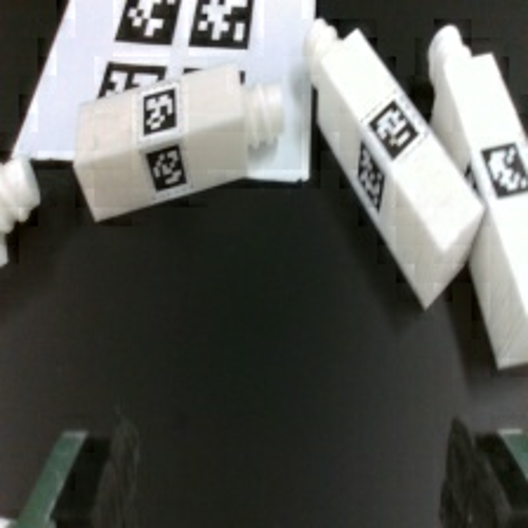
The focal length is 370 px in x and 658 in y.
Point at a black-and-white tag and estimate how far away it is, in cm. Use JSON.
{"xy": [218, 22], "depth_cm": 29.6}
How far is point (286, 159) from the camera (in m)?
0.24
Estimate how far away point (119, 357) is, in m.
0.21
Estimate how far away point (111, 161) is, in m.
0.22
